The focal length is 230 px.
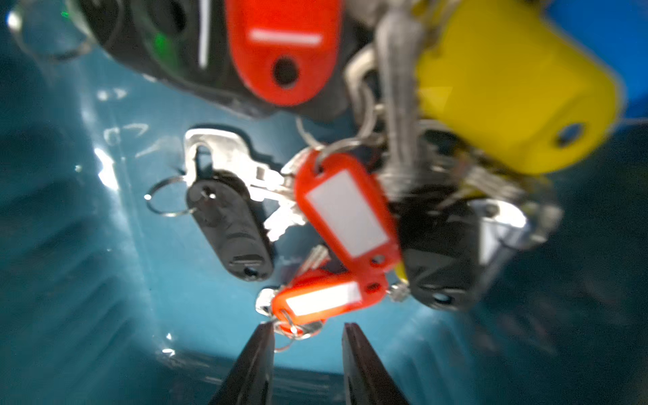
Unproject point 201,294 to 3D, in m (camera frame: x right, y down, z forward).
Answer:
(-0.055, 0.042, 0.111)

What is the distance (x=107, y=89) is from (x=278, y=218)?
60mm

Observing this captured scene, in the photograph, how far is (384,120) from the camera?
57mm

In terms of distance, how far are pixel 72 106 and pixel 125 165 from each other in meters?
0.019

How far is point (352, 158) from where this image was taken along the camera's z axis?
62 millimetres

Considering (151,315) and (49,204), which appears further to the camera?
(151,315)

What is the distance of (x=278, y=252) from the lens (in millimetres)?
91

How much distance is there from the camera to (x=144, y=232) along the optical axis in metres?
0.092

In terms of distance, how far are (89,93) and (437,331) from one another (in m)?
0.150

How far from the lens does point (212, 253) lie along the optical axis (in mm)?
95

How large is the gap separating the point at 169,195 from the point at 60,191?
0.098ft

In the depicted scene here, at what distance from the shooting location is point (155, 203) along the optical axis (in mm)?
84

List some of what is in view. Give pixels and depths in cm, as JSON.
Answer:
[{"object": "lowest red-tag key", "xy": [323, 297], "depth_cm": 9.0}, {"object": "box floor", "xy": [196, 280], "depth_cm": 10.6}, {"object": "black tag", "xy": [231, 227], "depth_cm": 7.9}, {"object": "yellow tag", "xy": [508, 87], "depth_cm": 4.5}]

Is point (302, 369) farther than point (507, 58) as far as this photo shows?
Yes

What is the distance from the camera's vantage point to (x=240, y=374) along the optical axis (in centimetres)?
6.5

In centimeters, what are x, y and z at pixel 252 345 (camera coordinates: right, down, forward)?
(-2.1, 4.6, 7.8)

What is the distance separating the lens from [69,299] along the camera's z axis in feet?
0.267

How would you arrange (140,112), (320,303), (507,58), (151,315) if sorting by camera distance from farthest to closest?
(151,315), (320,303), (140,112), (507,58)
